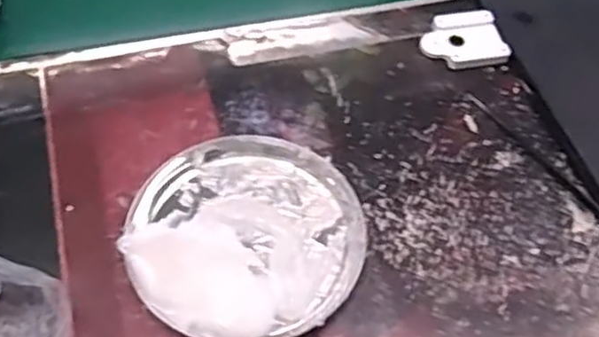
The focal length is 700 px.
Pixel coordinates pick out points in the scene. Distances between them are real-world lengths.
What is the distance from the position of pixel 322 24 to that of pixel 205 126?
0.121m

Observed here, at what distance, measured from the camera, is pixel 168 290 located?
35.4 centimetres

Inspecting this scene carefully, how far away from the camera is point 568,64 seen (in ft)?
1.549

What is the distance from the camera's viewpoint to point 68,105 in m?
0.442

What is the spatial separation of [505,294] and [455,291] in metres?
0.027

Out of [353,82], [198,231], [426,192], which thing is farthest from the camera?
[353,82]

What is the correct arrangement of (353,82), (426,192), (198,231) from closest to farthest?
(198,231) < (426,192) < (353,82)

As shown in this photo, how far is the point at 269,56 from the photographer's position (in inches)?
18.73

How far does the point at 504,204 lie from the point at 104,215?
0.767 ft

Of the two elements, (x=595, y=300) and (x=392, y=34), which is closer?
(x=595, y=300)

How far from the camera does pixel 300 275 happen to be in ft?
1.245

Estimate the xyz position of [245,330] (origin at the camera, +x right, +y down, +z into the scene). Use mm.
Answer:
(-27, 82, 354)

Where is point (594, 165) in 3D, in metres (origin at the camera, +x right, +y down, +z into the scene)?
(0.180, -0.002, 0.425)

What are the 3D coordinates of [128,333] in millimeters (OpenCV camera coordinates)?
(-89, 85, 359)

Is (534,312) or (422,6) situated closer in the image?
(534,312)

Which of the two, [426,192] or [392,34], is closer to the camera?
[426,192]

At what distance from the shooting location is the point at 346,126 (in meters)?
0.443

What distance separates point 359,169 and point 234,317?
0.401ft

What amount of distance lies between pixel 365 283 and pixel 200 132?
14.2cm

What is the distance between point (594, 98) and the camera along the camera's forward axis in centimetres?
45.5

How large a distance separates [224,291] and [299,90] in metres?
0.159

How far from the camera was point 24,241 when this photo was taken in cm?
39.9

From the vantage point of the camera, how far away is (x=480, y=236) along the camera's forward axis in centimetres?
40.0
